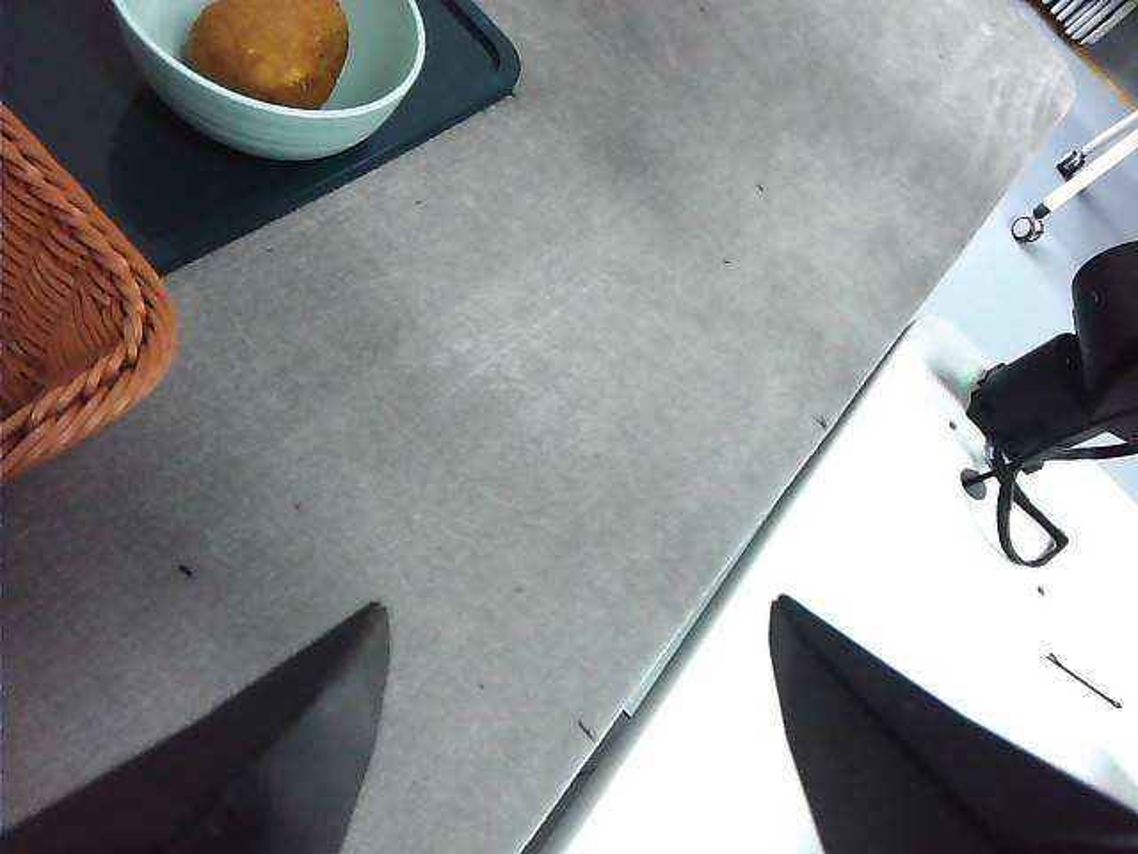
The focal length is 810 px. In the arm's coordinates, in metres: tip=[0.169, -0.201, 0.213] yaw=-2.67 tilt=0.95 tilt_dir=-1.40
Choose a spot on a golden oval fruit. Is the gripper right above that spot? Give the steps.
Golden oval fruit: at (269, 50)
Going straight down, the gripper lands at: (373, 778)
Error right in the picture ≈ -0.084 m
Error up in the picture ≈ 0.258 m
Picture right, in the arm's axes = (cos(yaw), sin(yaw)) = (cos(-2.67), sin(-2.67)) = (-0.891, -0.454)
Picture up, in the arm's axes = (-sin(yaw), cos(yaw)) = (0.454, -0.891)
Move = error right × picture right + error up × picture up = -0.084 × (-0.891, -0.454) + 0.258 × (0.454, -0.891) = (0.192, -0.192) m
New position = tip + move = (0.169, -0.201) + (0.192, -0.192) = (0.361, -0.393) m
Length of the move = √(0.192² + (-0.192)²) = 0.272 m
Lined up (within 0.02 m)? 0.272 ≥ 0.02, so no
